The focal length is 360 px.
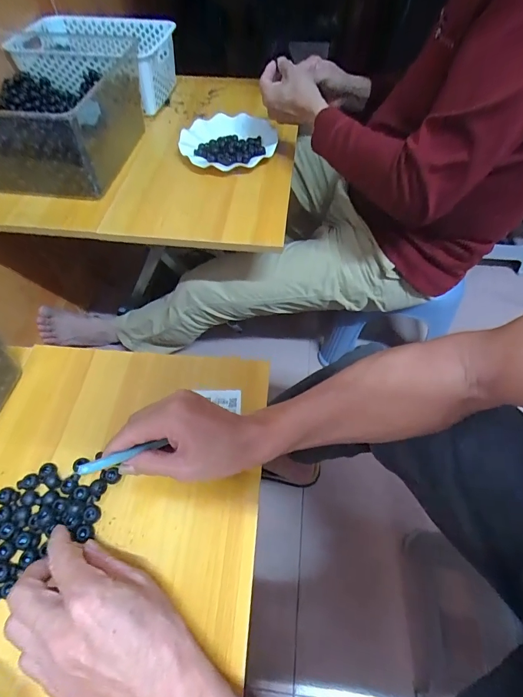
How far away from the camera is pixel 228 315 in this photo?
0.766 m

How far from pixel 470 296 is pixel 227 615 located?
1.238m

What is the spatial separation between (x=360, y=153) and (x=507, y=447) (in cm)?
44.5

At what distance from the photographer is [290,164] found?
0.703 metres

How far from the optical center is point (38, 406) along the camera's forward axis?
41.3 centimetres

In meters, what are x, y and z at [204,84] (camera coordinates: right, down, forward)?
(-0.133, -0.616, 0.844)

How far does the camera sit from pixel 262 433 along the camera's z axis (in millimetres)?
334

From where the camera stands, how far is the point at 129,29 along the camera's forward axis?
0.778m

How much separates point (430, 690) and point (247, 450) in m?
0.674

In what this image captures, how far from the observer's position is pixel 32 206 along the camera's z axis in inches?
24.09

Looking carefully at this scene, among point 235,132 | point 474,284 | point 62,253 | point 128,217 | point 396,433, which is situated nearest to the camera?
point 396,433

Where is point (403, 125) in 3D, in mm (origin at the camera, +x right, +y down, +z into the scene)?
(253, -398, 645)

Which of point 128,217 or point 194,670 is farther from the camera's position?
point 128,217

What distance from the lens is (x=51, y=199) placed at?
0.619 meters

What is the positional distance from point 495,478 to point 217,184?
0.607m

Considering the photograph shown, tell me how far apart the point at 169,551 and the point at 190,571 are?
0.083ft

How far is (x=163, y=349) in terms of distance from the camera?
0.968 meters

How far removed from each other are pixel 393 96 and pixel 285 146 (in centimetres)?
20.3

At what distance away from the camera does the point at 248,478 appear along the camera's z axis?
360 mm

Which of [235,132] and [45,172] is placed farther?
[235,132]

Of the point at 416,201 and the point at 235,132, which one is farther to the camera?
the point at 235,132

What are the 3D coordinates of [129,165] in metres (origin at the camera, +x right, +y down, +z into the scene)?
(-0.234, -0.326, 0.643)

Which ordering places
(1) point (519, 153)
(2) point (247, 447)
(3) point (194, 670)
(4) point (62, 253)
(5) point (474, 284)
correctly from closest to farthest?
(3) point (194, 670), (2) point (247, 447), (1) point (519, 153), (4) point (62, 253), (5) point (474, 284)
